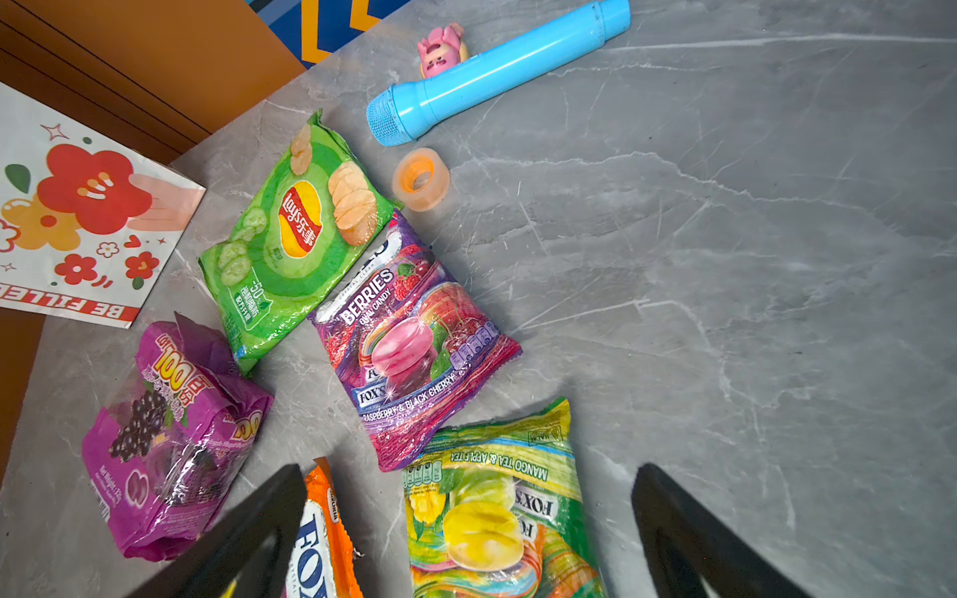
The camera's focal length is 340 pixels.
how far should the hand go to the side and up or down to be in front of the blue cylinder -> Left by 0.047 m, up by 0.089 m.
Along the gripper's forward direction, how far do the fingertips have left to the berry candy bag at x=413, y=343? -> 0.146 m.
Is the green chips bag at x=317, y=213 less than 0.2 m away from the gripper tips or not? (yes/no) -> No.
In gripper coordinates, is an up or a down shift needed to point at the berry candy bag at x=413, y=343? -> Down.
